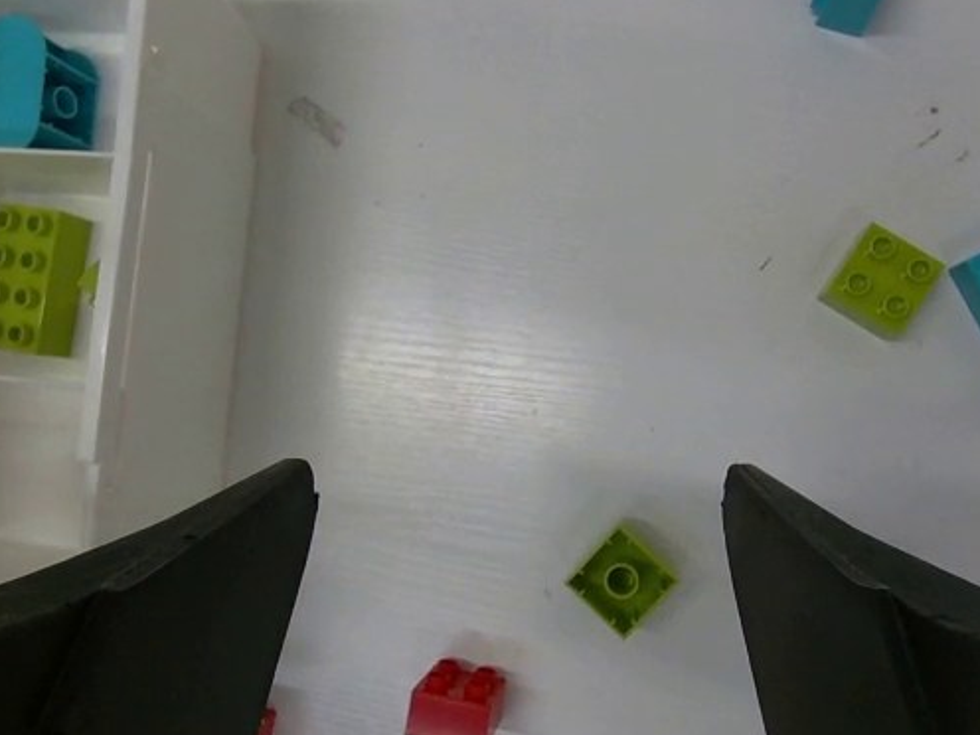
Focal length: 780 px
**If the hand sits mid-frame, which side of it, right or left, has more room to spare because of the cyan brick @ <24, 81>?**
right

**Seen from the camera, would moving leftward make the gripper's sideways miss of the cyan brick @ <24, 81> worse?**
no

**To make space for a caption beside the small red brick @ <455, 704>, away from the yellow-green brick @ <884, 279>, should the image be padded on the right or left edge?**
left

**If I'm looking into the lens and want the yellow-green brick @ <884, 279> moved next to the small red brick @ <455, 704>, do I move it to my left or right?**
right

